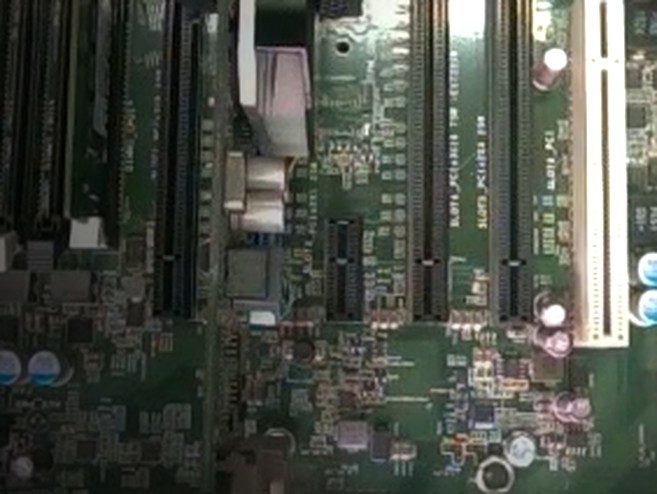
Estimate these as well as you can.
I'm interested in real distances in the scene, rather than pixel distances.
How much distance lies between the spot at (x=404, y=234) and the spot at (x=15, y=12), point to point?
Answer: 4.5 inches
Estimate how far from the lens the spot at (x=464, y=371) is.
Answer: 8.8 inches
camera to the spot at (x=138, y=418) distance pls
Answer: 8.8 inches
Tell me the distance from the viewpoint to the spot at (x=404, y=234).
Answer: 8.9 inches
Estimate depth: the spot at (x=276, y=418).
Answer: 8.8 inches
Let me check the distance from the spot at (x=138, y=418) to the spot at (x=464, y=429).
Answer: 3.1 inches
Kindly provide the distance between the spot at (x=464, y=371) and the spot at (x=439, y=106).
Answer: 2.6 inches
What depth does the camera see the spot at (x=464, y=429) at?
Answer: 8.8 inches
